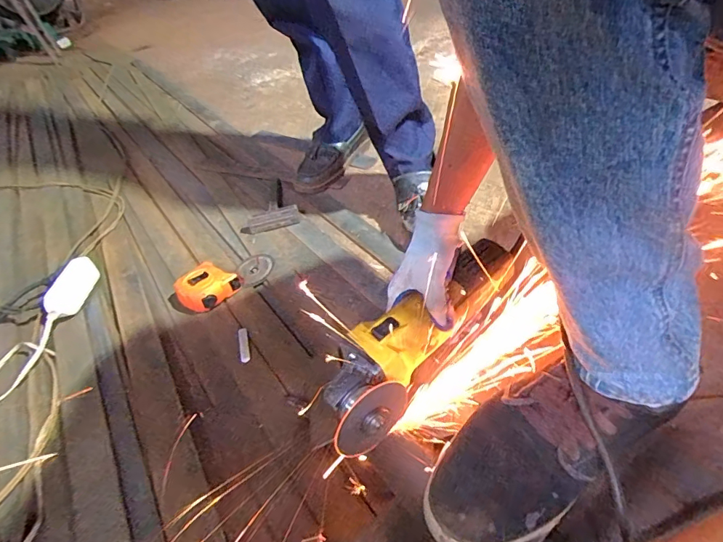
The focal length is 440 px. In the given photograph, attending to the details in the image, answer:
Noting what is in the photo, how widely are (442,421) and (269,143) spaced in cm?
95.9

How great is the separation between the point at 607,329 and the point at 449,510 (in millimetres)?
194

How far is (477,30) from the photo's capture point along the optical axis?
0.678ft

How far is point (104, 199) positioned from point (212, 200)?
29.8cm

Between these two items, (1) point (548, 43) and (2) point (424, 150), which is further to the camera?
(2) point (424, 150)

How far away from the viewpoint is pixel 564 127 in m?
0.232

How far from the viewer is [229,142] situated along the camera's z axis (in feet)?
4.283

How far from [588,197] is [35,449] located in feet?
2.204

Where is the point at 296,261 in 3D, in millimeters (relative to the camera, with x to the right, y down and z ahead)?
(-116, -19, 793)

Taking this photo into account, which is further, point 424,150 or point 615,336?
point 424,150

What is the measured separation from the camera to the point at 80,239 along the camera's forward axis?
93.1cm

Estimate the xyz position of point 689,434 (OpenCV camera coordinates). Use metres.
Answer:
(0.336, 0.167, 0.456)

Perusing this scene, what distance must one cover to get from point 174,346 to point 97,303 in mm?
200

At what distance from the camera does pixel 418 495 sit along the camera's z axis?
417mm

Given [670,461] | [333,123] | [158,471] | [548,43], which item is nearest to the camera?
[548,43]

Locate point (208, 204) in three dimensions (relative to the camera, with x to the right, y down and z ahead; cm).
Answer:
(-35.6, -15.7, 103.8)

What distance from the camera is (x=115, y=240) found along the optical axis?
950mm

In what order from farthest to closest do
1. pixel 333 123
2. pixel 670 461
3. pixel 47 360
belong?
pixel 333 123, pixel 47 360, pixel 670 461

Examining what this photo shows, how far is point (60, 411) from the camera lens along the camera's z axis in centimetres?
59.3

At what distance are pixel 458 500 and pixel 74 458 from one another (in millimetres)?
471

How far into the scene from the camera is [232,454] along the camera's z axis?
0.532 m

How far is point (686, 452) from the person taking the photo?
17.53 inches

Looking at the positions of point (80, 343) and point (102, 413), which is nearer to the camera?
point (102, 413)
